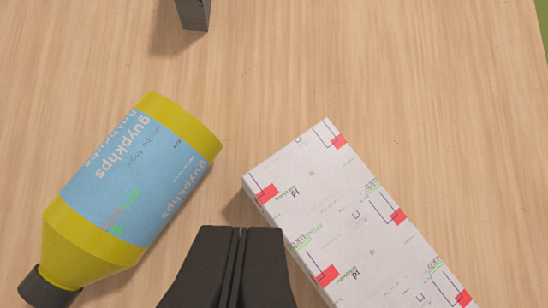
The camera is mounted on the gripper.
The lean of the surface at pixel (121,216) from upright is 60 deg.
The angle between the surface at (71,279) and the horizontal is 50 deg.
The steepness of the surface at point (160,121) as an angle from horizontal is 1 deg.
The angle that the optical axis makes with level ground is 75 deg.
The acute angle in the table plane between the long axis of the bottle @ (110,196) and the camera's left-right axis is 56 deg.
